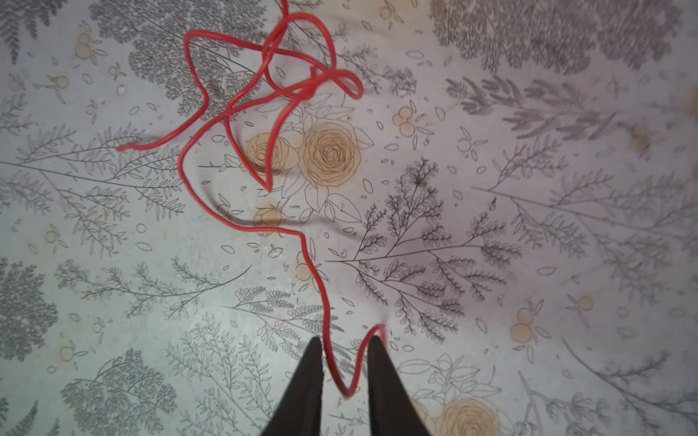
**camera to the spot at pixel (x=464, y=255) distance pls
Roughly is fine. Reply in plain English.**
15 cm.

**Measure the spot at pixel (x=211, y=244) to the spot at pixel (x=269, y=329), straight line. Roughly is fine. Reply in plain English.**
Around 6 cm, point to point.

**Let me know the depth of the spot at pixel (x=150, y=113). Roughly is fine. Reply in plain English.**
That's 16 cm.

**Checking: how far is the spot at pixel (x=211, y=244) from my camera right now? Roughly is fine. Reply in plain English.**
Approximately 16 cm.

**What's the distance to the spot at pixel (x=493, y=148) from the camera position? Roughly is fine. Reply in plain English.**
Roughly 15 cm.

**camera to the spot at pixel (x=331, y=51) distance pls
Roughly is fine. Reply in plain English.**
Maybe 16 cm.

